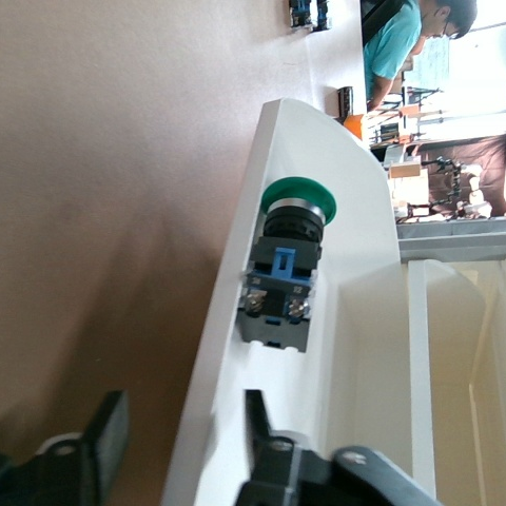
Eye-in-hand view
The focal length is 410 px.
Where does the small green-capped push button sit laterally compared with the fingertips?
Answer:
That's 5.7 centimetres to the right.
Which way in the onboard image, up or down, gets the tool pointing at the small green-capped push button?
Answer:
Head up to aim at the small green-capped push button.
